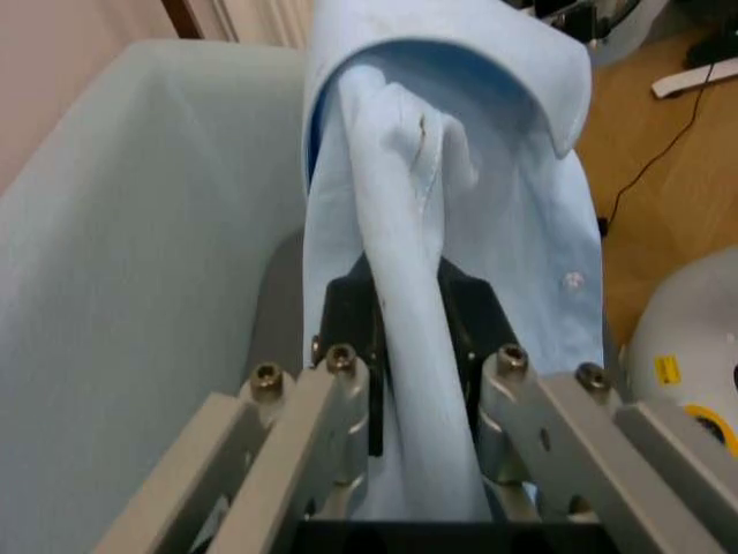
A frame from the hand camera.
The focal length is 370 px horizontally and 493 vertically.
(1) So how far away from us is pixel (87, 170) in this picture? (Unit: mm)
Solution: 493
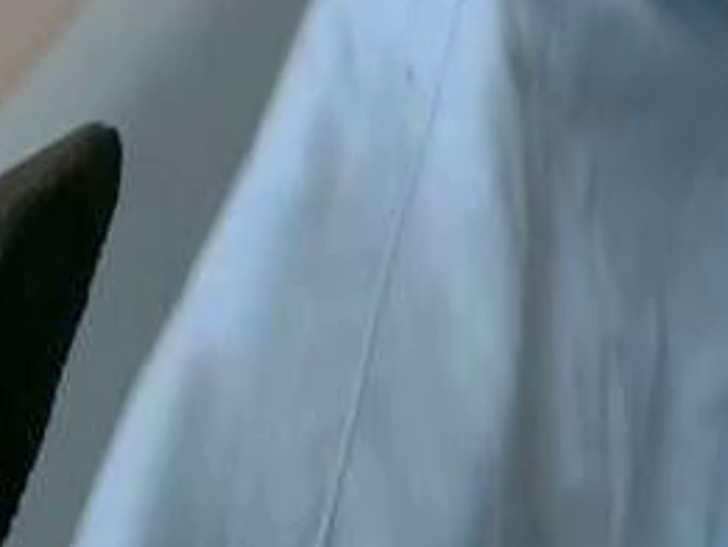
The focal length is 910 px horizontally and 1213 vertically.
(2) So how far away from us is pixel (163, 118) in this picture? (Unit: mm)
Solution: 685
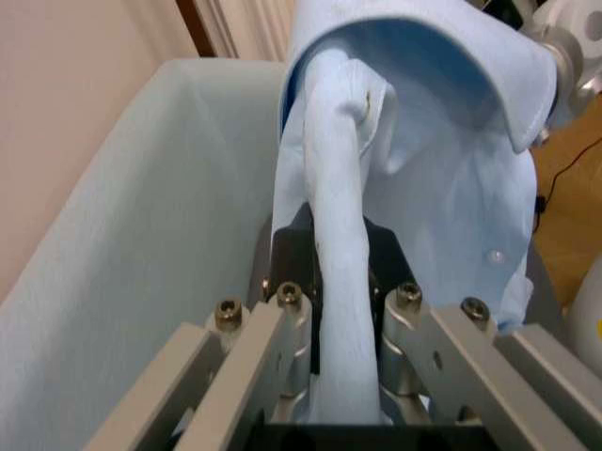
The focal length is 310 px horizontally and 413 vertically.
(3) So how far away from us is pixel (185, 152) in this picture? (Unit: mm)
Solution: 628
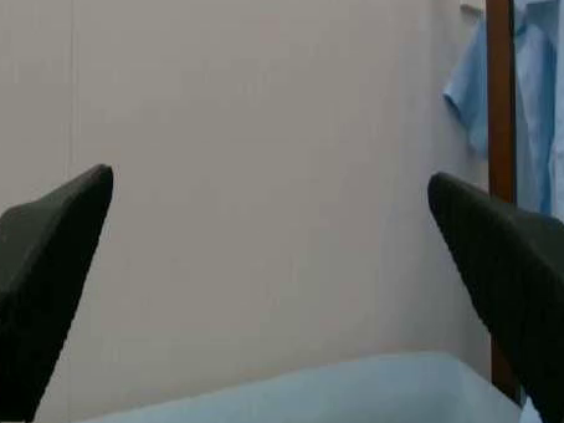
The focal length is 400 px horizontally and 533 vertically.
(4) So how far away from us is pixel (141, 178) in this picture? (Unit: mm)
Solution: 518
